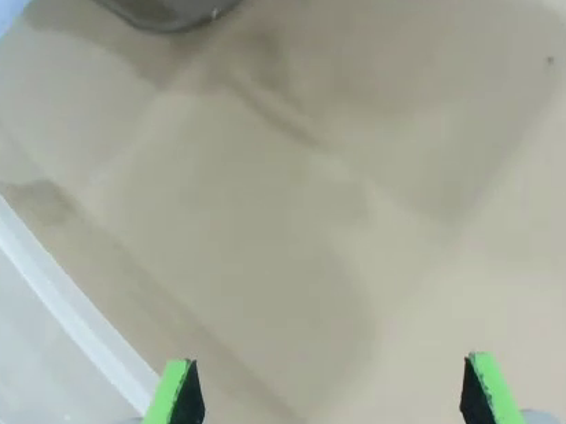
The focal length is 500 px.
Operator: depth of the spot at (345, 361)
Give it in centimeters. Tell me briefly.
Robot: It's 34 centimetres away.
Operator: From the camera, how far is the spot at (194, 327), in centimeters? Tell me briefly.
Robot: Approximately 35 centimetres.
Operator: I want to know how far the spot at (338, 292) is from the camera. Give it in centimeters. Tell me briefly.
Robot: Approximately 34 centimetres.
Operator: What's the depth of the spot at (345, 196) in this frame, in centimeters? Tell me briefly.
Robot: Looks like 35 centimetres.
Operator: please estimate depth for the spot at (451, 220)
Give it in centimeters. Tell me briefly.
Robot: It's 34 centimetres away.
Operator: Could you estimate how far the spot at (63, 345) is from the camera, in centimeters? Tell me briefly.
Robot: Somewhere near 35 centimetres.
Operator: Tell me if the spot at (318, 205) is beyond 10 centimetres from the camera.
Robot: yes
